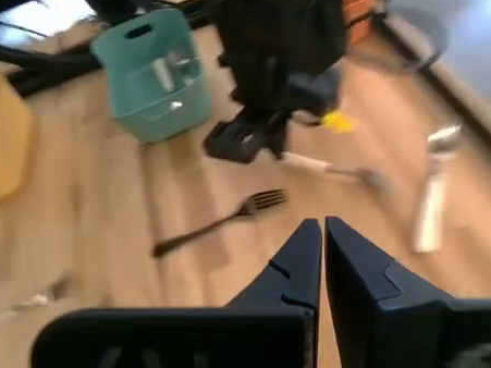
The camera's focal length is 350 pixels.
The width of the green bin is 0.142 m.
The Euclidean distance from the fork at pixel column 270, row 198 to the white handle at pixel column 427, row 228 measures 0.179 m.
Seen from the camera, the white handle at pixel column 427, row 228 lies at a depth of 0.371 m.
